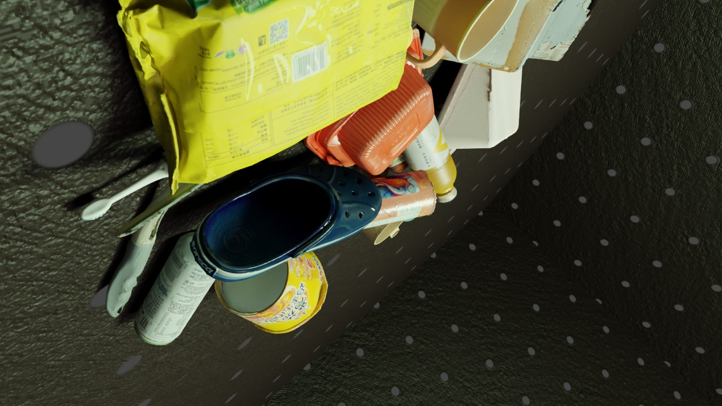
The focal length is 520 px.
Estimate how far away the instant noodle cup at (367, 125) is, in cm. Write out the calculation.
Edge pixels: (322, 160), (427, 83)
Real size ≈ 16.4 cm
Size in pixels = sqrt((427 - 322)^2 + (160 - 83)^2) = 130 px
Depth = focal length * real size / size in pixels = 520 * 16.4 / 130 = 65.6 cm
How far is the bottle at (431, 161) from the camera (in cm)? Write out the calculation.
Edge pixels: (419, 133), (447, 202)
Real size ≈ 11.5 cm
Size in pixels = sqrt((447 - 419)^2 + (202 - 133)^2) = 74 px
Depth = focal length * real size / size in pixels = 520 * 11.5 / 74 = 80.8 cm
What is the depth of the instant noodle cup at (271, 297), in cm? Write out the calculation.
Edge pixels: (220, 302), (323, 270)
Real size ≈ 15.3 cm
Size in pixels = sqrt((323 - 220)^2 + (302 - 270)^2) = 108 px
Depth = focal length * real size / size in pixels = 520 * 15.3 / 108 = 73.7 cm
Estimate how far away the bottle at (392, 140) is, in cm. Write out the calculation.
Edge pixels: (357, 166), (431, 101)
Real size ≈ 16.4 cm
Size in pixels = sqrt((431 - 357)^2 + (166 - 101)^2) = 98 px
Depth = focal length * real size / size in pixels = 520 * 16.4 / 98 = 87.0 cm
